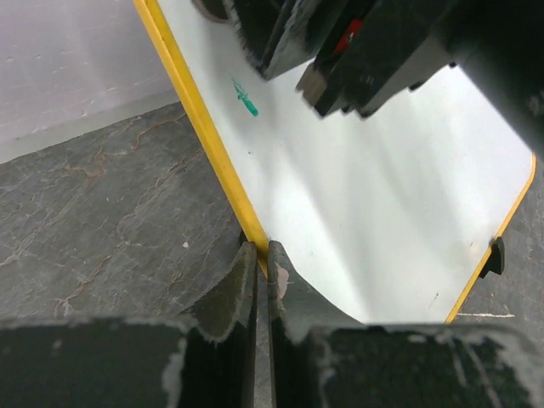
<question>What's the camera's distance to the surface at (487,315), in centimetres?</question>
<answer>31.2 cm</answer>
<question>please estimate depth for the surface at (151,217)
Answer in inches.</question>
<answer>10.6 in</answer>
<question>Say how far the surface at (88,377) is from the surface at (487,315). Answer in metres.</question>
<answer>0.353 m</answer>
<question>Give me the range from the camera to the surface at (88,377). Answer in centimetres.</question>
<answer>3.1 cm</answer>
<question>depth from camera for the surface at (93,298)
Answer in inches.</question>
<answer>9.0 in</answer>
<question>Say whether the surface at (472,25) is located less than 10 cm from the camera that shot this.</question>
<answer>yes</answer>
